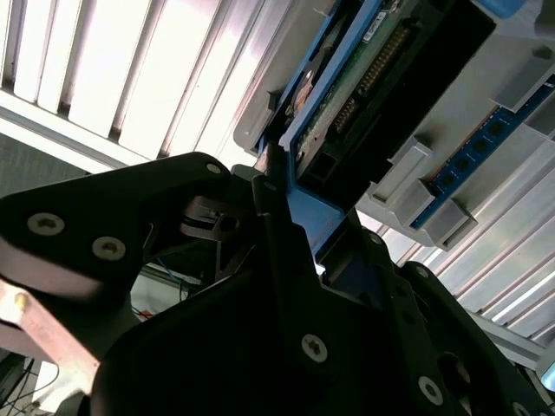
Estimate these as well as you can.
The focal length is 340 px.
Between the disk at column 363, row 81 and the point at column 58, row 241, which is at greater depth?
the disk at column 363, row 81
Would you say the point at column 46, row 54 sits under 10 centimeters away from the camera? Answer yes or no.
no
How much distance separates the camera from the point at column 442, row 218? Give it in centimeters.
~28.5 centimeters
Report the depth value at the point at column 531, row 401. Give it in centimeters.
~7.8 centimeters
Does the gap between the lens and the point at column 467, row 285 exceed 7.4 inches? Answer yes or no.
yes
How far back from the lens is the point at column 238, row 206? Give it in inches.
~4.2 inches
